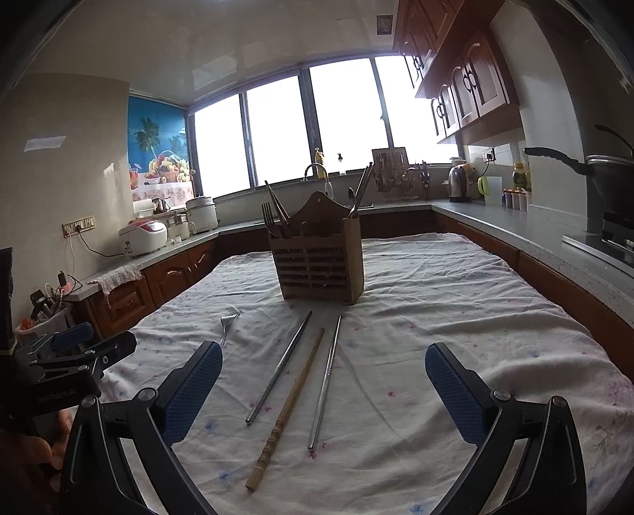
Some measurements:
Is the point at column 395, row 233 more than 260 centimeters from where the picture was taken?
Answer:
Nope
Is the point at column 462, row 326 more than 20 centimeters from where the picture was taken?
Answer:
Yep
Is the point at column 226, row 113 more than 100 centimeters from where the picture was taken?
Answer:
Yep
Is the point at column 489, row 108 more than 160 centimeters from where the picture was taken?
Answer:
Nope
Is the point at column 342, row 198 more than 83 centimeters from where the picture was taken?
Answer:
Yep
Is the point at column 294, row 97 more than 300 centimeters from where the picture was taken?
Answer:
Nope
